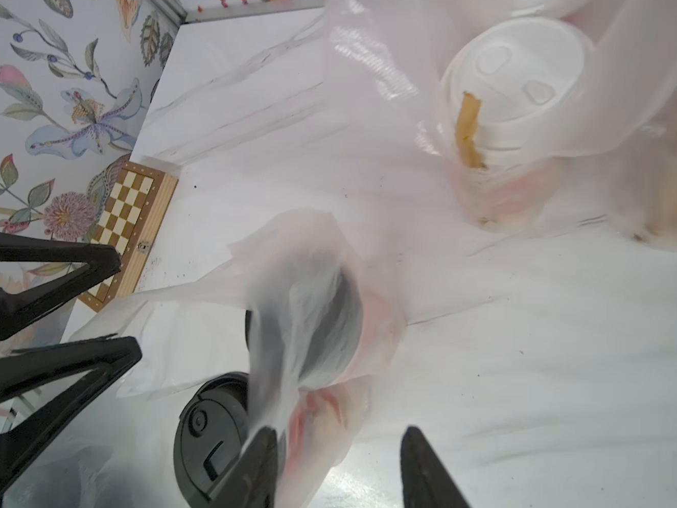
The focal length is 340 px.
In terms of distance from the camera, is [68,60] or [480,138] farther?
[68,60]

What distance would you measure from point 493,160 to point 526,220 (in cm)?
14.5

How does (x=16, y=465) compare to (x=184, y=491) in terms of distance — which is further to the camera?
(x=184, y=491)

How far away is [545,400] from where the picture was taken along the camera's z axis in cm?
30.6

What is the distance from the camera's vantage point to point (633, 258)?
0.994 ft

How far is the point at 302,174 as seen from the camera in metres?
0.477

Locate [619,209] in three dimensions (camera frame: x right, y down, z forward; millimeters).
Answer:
(257, -38, 316)

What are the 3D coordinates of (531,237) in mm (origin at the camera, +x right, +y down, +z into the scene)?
(190, -15, 341)

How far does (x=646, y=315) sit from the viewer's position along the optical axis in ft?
0.953

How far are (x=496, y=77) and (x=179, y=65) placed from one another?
0.659 meters

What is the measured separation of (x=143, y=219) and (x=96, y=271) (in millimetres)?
420

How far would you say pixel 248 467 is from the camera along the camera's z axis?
7.7 cm

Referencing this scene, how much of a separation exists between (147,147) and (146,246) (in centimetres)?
19.5

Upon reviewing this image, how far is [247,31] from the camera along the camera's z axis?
1.970 ft

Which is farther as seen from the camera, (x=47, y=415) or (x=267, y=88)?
(x=267, y=88)

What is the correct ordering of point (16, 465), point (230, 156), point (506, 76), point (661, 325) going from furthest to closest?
point (230, 156)
point (661, 325)
point (506, 76)
point (16, 465)

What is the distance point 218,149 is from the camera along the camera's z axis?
1.838 feet

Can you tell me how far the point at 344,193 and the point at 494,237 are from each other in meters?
0.185

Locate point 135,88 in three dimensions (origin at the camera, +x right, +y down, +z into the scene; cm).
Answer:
(-43.1, -32.5, 72.1)

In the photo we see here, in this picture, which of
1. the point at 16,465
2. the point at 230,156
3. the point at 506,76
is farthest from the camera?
the point at 230,156

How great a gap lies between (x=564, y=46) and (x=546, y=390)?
0.258m

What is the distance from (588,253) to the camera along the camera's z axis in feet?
1.042

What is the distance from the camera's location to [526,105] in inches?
7.56
